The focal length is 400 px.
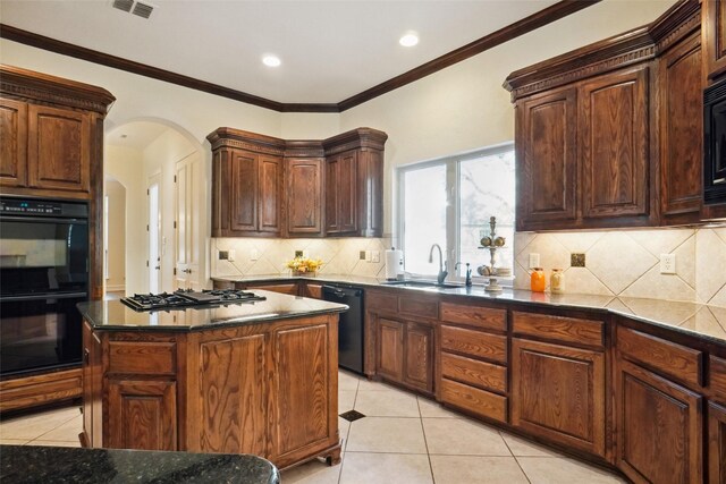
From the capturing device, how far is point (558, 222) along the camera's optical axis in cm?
268

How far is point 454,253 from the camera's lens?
12.4 feet

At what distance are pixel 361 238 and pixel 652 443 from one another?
10.6 feet

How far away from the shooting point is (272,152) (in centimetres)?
469

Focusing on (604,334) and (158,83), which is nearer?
(604,334)

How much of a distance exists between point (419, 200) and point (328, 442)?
264 centimetres

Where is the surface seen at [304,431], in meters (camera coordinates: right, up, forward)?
(-0.32, -1.02, 2.15)

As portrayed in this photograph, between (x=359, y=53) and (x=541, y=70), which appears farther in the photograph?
(x=359, y=53)

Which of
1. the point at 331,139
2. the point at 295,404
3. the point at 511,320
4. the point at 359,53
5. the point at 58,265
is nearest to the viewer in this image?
the point at 295,404

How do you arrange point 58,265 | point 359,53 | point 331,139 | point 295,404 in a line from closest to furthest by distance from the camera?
point 295,404
point 58,265
point 359,53
point 331,139

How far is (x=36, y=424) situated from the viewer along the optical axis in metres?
2.83

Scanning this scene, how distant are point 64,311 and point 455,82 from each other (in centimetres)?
384

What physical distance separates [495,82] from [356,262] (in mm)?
2420

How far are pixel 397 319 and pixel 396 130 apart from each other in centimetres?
209

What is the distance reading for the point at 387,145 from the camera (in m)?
4.43

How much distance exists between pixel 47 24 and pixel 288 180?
2.50 m

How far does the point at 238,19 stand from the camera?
3213mm

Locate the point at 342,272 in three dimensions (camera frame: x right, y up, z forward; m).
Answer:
(-0.26, -0.38, 4.96)

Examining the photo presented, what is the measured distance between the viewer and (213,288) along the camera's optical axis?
455cm

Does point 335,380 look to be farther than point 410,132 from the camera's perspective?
No

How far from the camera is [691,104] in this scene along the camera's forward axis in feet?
6.76

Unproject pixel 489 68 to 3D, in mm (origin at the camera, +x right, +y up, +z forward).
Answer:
(1106, 1518, 3482)

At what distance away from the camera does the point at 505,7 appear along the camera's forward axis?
3014 millimetres
